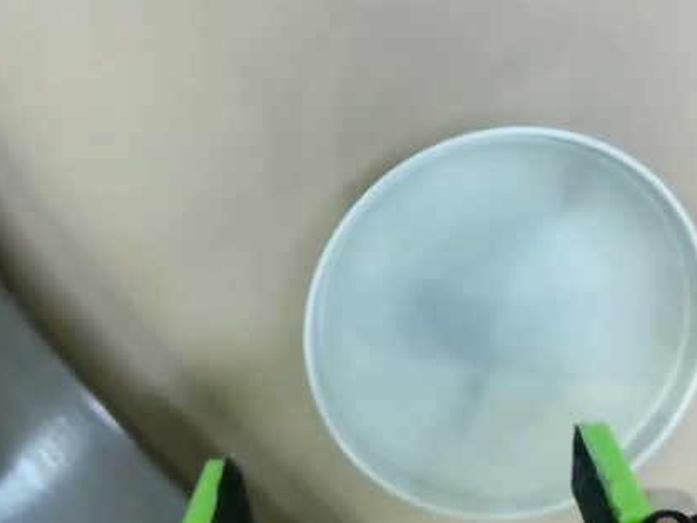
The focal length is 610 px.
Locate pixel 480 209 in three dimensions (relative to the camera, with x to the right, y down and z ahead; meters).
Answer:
(0.043, -0.017, 0.196)

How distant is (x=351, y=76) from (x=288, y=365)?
102 mm

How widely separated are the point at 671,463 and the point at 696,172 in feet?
0.414

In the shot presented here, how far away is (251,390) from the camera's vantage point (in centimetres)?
21.3

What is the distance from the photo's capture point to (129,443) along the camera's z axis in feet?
0.690

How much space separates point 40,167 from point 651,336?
0.755 ft

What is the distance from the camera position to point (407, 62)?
0.631 ft

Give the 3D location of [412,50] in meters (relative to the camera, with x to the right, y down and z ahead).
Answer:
(0.021, -0.070, 0.191)

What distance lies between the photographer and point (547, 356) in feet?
0.692

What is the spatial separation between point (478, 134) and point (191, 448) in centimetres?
15.2

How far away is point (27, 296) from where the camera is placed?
20.1 cm

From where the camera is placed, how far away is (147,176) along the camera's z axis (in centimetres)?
19.6

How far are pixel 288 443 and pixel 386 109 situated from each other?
0.125 m

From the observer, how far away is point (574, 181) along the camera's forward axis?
194mm

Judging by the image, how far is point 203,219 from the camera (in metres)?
0.200

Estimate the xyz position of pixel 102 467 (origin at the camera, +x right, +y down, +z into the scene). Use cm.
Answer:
(-9.4, 7.9, 21.1)

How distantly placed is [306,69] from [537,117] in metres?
0.080

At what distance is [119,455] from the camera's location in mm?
211
